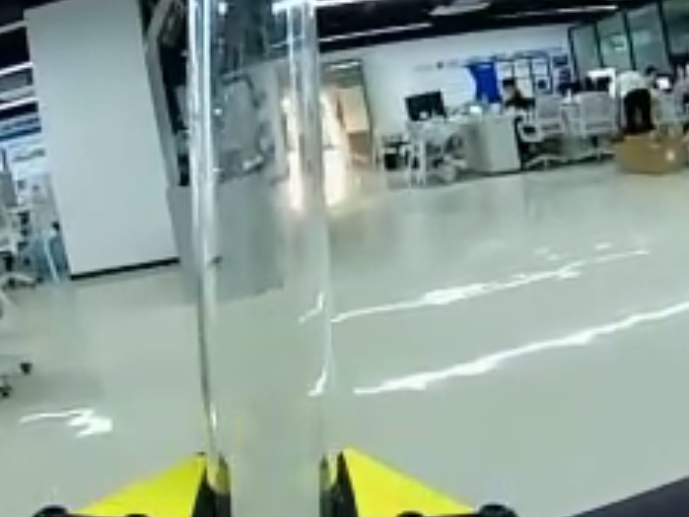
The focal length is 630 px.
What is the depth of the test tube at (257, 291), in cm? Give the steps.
True size ≈ 2.1 cm
Opposite edges: (198, 294), (325, 289)
Apparent size = √((325 - 198)² + (294 - 289)²) = 127 px
Distance from the camera = focal length × true size / apparent size = 630 × 2.1 / 127 = 10.4 cm
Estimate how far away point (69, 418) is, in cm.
235.4
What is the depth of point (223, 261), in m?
0.101
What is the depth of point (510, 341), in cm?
244.0
